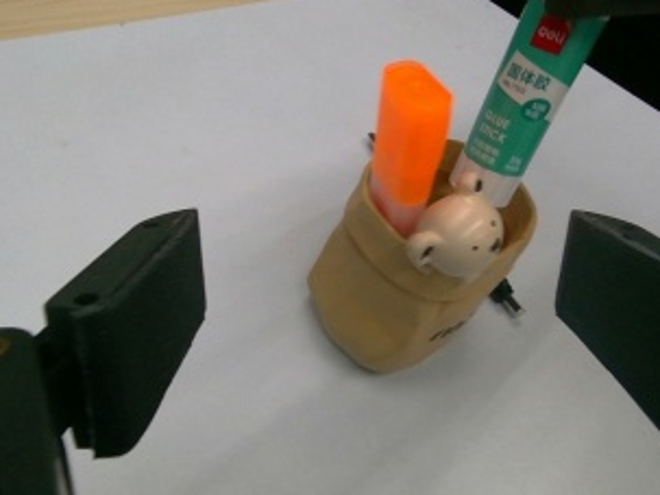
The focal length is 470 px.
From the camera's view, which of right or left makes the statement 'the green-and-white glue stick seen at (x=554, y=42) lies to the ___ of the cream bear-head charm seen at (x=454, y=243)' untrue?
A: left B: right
A
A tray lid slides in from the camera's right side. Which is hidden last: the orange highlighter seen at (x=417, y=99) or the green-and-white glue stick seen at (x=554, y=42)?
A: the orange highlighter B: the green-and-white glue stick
A
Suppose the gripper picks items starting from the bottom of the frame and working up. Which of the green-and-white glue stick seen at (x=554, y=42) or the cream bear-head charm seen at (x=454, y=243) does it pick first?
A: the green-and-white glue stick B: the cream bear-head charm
B
